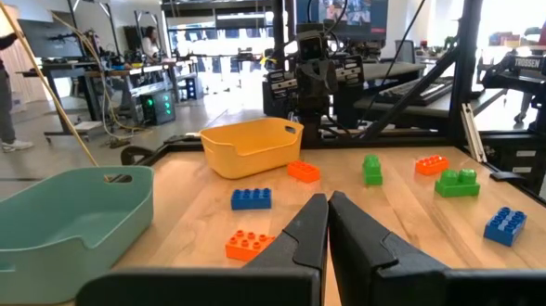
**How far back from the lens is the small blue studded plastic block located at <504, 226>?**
377 millimetres.

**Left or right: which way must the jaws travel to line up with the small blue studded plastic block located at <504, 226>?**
Right.

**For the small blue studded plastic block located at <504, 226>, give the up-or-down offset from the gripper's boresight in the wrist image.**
Down 153 millimetres.

